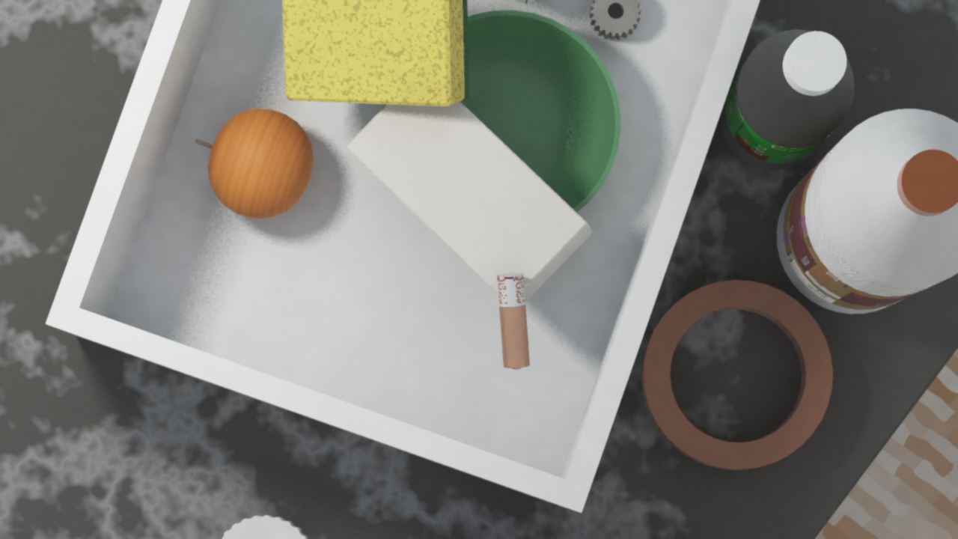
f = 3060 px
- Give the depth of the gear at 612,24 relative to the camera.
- Roughly 1.73 m.
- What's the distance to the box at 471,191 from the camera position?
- The box at 471,191 sits about 1.66 m away.
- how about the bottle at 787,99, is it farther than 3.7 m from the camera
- No.
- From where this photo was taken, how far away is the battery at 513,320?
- 1.64 m or so.
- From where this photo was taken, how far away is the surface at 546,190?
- I'd say 1.66 m.
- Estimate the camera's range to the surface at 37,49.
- 1.75 m, roughly.
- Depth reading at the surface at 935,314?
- About 1.74 m from the camera.
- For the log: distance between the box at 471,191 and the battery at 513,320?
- Just about 0.08 m.
